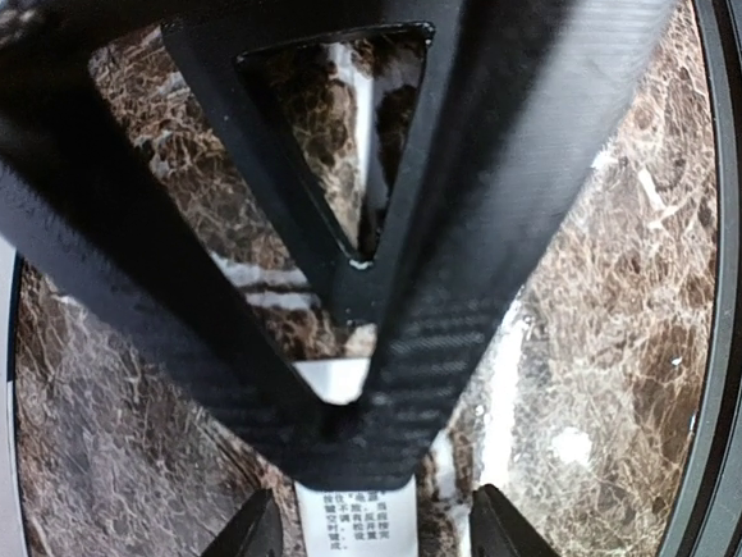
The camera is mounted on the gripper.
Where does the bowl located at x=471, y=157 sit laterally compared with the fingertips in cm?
Not visible.
Need to align with the remote control located at x=358, y=537: what's my horizontal and vertical correction in cm?
0.4 left and 1.6 down
